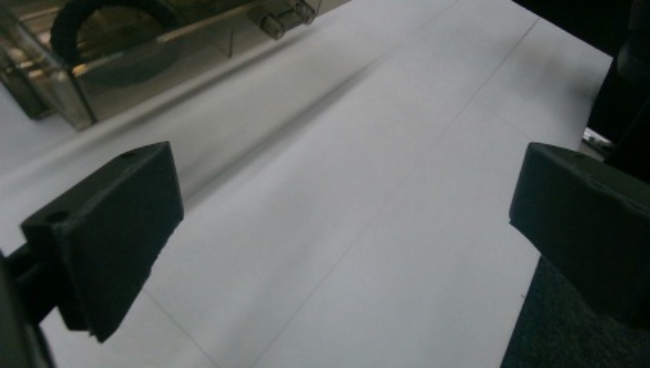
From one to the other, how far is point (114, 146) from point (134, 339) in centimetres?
11.5

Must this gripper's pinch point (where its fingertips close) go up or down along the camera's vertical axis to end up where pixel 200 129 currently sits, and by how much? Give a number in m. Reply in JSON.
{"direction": "up", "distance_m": 0.032}

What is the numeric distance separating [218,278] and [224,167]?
0.233 feet

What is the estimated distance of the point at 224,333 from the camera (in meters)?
0.165

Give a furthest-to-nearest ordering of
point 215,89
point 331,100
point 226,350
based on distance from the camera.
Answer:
point 331,100
point 215,89
point 226,350

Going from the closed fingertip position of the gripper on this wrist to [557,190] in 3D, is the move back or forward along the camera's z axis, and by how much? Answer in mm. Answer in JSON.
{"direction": "back", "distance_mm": 32}

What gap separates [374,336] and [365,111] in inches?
6.70

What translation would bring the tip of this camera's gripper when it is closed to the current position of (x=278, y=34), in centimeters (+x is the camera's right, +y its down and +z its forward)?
(-2.9, -7.3, 6.4)

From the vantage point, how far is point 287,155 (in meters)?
0.231

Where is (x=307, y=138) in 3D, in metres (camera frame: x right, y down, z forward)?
(-0.013, -0.033, 0.243)

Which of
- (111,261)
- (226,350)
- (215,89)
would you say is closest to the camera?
(111,261)

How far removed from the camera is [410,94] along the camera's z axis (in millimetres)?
299

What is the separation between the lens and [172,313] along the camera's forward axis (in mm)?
164

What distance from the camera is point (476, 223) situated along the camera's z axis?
240mm

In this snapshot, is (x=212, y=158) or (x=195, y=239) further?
(x=212, y=158)

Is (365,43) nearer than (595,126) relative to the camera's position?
Yes

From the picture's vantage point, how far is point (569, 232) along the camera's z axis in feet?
0.237

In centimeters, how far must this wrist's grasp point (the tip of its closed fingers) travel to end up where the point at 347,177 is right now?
12.6

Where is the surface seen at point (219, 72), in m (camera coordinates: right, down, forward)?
(-0.081, -0.086, 0.256)

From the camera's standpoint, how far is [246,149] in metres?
0.225

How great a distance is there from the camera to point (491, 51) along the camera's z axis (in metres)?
0.374

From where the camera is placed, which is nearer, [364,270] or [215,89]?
[364,270]

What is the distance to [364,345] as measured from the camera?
6.98 inches

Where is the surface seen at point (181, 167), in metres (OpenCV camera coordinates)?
(-0.089, -0.010, 0.206)

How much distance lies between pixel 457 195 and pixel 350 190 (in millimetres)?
85

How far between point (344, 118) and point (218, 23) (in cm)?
13.1

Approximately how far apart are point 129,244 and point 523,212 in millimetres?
94
